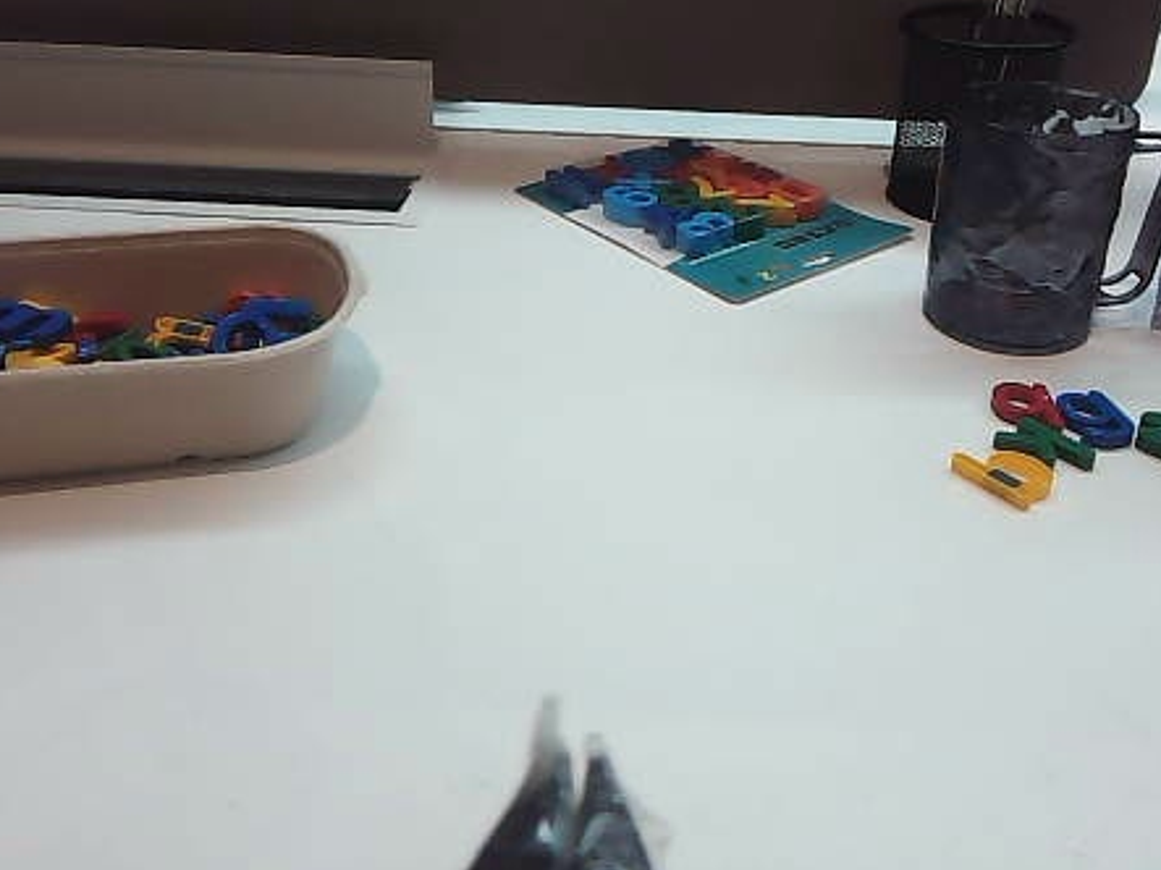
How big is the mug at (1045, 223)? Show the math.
Real span ≈ 11.5 cm
Endpoints: (1003, 352), (1089, 94)
Span in the image = √((1089 - 1003)² + (352 - 94)²) = 272 px
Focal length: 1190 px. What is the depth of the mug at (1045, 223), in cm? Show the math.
Distance from the camera = focal length · real span / span in the image = 1190 · 11.5 / 272 = 50.3 cm
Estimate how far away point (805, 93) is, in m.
0.721
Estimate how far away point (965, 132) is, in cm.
48.6
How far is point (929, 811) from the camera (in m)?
0.292
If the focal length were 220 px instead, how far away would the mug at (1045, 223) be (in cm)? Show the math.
Distance from the camera = focal length · real span / span in the image = 220 · 11.5 / 272 = 9.3 cm
